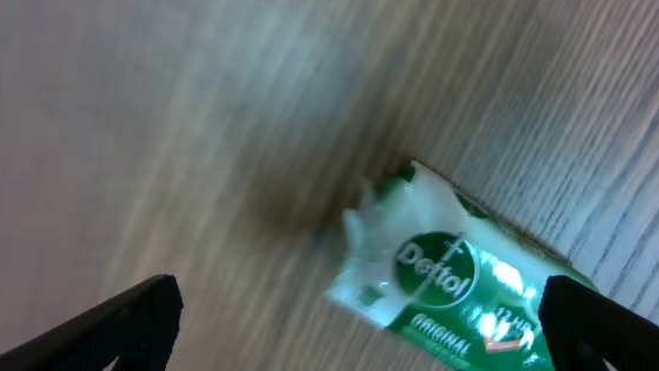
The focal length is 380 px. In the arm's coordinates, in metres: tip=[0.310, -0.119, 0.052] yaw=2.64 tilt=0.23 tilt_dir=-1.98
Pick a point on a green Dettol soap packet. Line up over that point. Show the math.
Green Dettol soap packet: pixel (443, 276)
Where the gripper would land: (357, 236)
Error right in the image ≈ 0.029 m
Error up in the image ≈ -0.011 m
Image right, in the arm's axes = (cos(yaw), sin(yaw)) = (cos(2.64), sin(2.64)) = (-0.877, 0.481)
Image up, in the arm's axes = (-sin(yaw), cos(yaw)) = (-0.481, -0.877)
Move = error right · image right + error up · image up = 0.029 · (-0.877, 0.481) + (-0.011) · (-0.481, -0.877) = (-0.020, 0.024) m
Target = tip + move = (0.310, -0.119) + (-0.020, 0.024) = (0.290, -0.095) m
Distance to move = √((-0.020)² + 0.024²) = 0.031 m
Lined up to begin with (within 0.02 m)? 0.031 ≥ 0.02, so no
